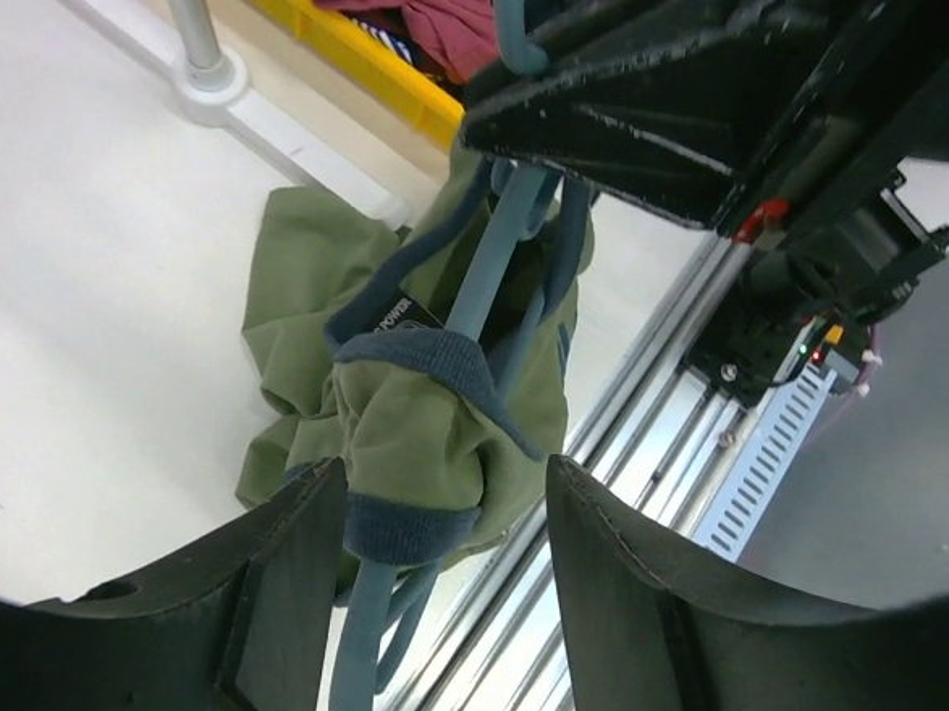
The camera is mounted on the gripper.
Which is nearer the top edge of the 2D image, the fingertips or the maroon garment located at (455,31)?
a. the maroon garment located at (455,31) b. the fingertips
a. the maroon garment located at (455,31)
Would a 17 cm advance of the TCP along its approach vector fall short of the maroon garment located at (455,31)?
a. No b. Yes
b. Yes
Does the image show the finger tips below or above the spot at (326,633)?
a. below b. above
b. above
